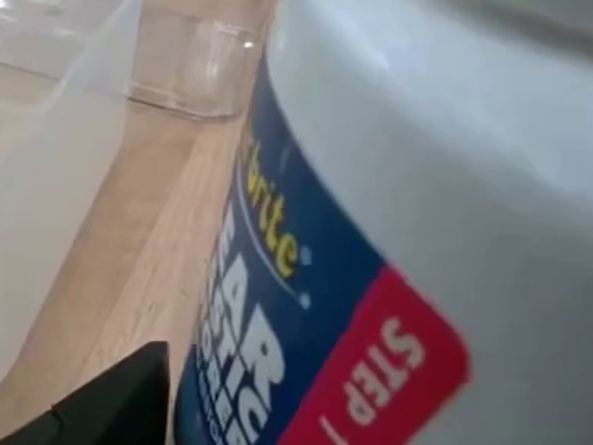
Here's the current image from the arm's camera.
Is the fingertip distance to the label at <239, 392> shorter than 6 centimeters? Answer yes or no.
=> Yes.
